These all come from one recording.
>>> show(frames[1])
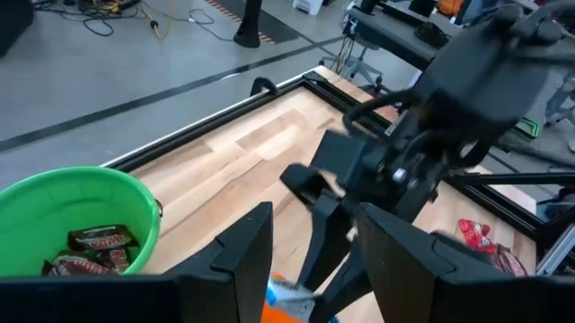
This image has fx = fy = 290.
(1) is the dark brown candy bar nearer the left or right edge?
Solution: left
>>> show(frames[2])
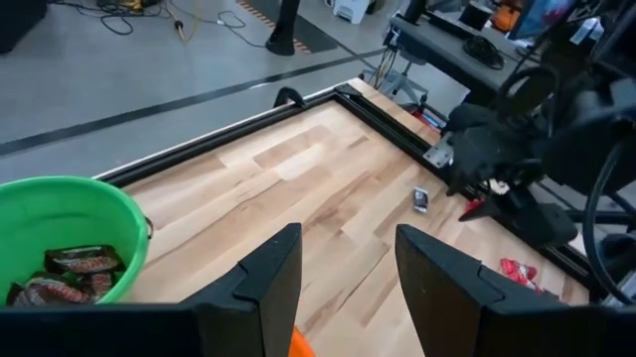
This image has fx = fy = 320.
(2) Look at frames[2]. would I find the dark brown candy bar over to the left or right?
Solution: left
